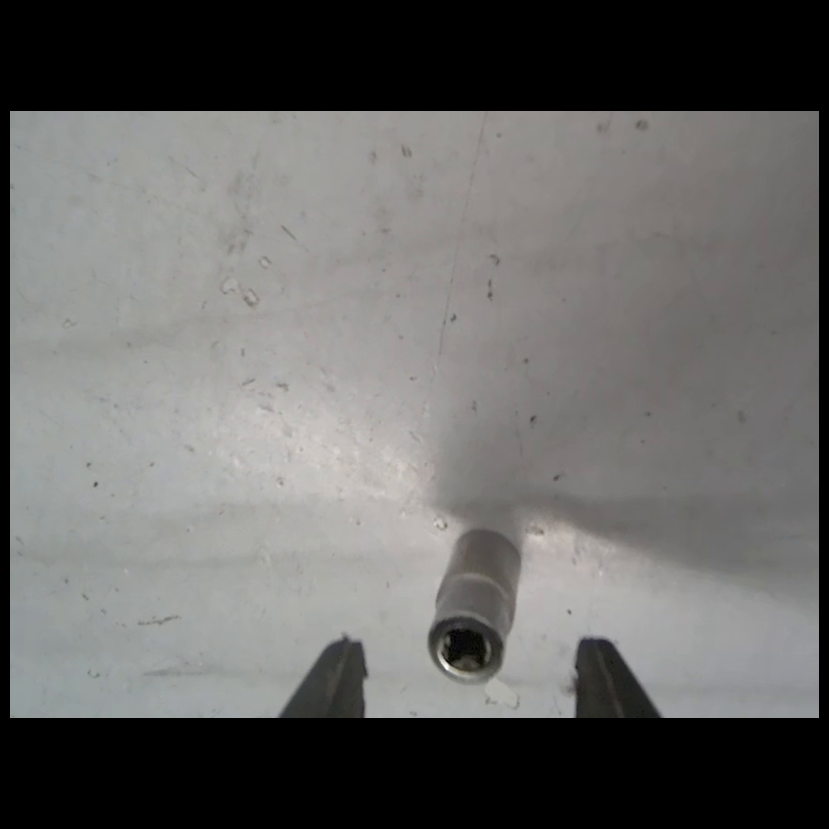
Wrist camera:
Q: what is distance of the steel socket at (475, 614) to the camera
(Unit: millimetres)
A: 100 millimeters
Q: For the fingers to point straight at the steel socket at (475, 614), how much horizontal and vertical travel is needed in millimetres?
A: 0 millimeters to the right / 4 millimeters up
